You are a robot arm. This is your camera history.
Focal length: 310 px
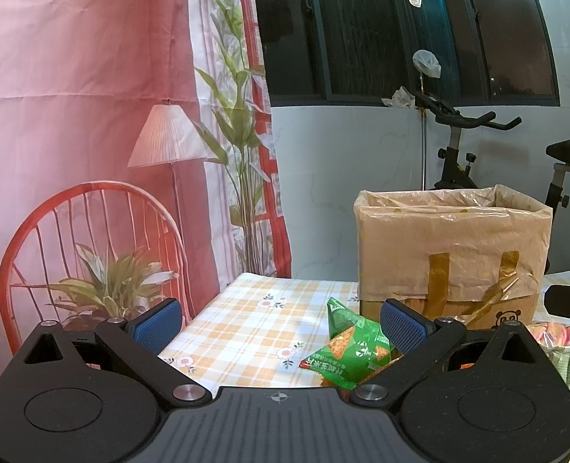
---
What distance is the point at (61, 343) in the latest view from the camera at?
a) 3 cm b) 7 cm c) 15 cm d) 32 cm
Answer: b
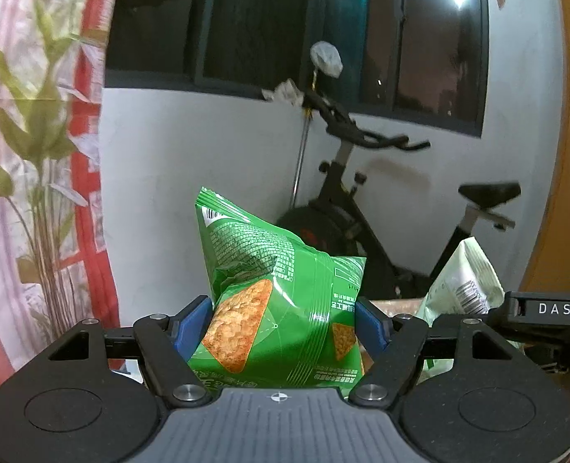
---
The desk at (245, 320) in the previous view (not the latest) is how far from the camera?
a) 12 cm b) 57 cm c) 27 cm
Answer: b
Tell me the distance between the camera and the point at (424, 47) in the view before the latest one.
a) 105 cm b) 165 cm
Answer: b
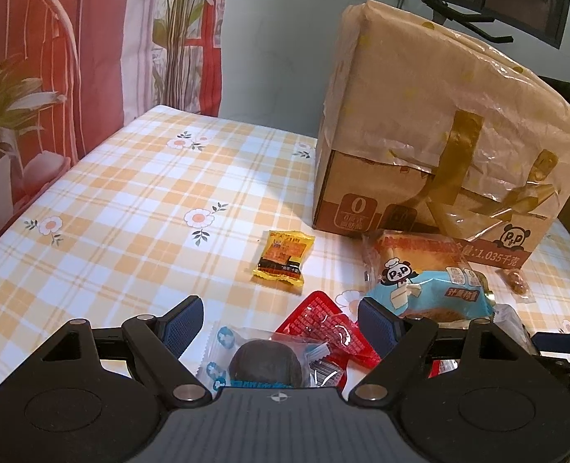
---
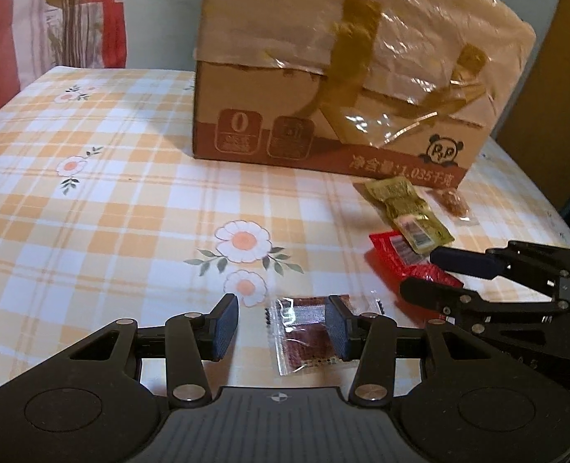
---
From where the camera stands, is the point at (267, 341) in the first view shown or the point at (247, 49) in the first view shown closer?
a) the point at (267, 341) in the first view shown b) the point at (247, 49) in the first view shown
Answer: a
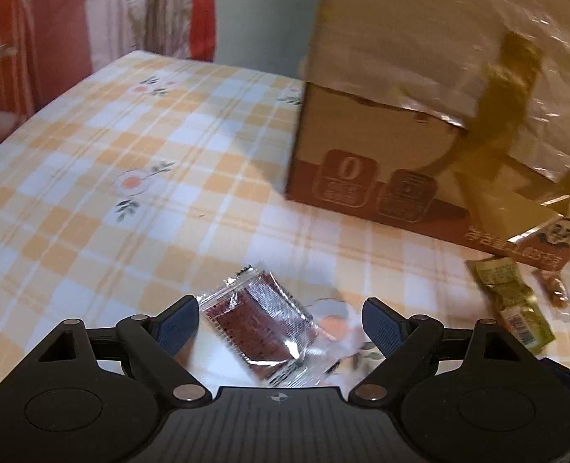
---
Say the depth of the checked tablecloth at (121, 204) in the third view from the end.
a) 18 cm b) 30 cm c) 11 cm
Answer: b
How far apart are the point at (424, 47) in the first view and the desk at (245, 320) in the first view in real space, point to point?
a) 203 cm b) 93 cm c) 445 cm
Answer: a
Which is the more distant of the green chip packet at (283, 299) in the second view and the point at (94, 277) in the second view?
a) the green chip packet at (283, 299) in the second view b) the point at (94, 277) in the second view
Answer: b
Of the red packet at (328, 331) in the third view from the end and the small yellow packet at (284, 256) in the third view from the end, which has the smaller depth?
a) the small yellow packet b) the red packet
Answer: b
